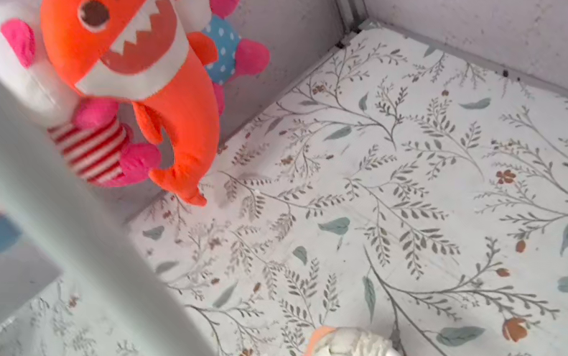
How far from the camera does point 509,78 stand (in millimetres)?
482

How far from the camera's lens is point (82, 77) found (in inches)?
16.98

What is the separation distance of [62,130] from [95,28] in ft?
0.44

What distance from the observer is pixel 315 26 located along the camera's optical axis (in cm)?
68.1

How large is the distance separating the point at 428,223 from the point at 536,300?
105 millimetres

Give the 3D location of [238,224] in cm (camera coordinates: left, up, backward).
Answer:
(4.7, -4.7, -49.7)

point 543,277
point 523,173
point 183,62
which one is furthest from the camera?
point 183,62

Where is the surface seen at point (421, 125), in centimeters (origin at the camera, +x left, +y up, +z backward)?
(-13.2, 4.4, -47.7)

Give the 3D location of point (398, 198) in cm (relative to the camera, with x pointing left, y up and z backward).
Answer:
(-10.1, -1.9, -42.6)

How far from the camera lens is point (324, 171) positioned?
49.3cm

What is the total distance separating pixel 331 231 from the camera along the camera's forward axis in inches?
17.08

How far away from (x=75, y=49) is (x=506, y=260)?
1.231ft

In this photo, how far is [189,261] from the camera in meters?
0.49

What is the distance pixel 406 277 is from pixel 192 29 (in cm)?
34.2

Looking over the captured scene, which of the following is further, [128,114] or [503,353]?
[128,114]

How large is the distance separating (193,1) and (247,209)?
20.6 centimetres

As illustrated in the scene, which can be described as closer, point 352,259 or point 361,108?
point 352,259

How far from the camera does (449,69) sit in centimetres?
51.4

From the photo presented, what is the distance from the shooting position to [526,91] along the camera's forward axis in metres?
0.45

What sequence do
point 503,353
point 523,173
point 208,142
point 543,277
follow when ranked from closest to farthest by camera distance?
point 503,353 < point 543,277 < point 523,173 < point 208,142

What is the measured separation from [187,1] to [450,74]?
0.906 feet

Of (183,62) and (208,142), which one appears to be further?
(208,142)

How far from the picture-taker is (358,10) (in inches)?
27.17
